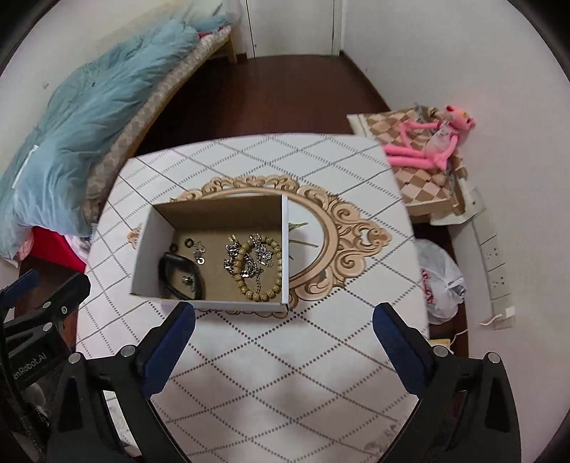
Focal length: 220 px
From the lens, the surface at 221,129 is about 1.086 m away.
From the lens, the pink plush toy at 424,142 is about 0.636 m away.
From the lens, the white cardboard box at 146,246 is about 0.235 m away.
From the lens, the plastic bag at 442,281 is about 0.501 m away.
